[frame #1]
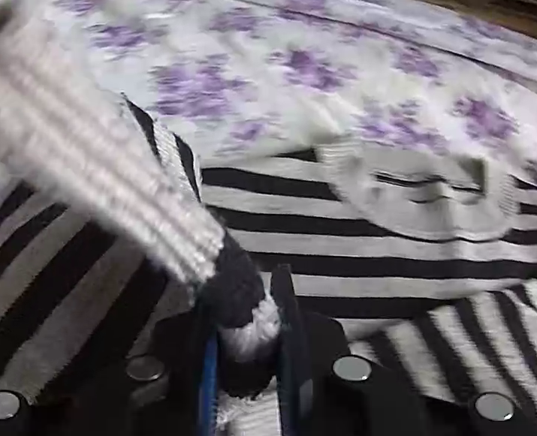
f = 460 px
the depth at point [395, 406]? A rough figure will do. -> Approx. 3 inches
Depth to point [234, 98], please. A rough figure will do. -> Approx. 13 inches
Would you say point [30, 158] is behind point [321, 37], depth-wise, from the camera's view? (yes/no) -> No
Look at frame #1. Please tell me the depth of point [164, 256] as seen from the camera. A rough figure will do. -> Approx. 3 inches
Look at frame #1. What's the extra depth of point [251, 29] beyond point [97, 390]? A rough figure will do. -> Approx. 11 inches
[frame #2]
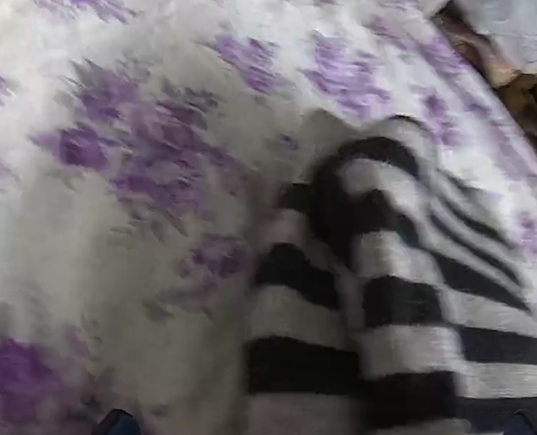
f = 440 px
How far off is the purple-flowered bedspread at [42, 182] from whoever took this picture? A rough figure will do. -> Approx. 5 inches
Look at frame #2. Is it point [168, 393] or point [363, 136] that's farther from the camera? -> Point [363, 136]
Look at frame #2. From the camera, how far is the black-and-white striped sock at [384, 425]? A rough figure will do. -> Approx. 4 inches
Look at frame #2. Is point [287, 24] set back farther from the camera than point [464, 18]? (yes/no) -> No
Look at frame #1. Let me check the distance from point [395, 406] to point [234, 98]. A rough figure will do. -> Approx. 12 inches
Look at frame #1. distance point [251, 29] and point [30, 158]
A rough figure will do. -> Approx. 13 inches
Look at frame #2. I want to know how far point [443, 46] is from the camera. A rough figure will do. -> Approx. 14 inches
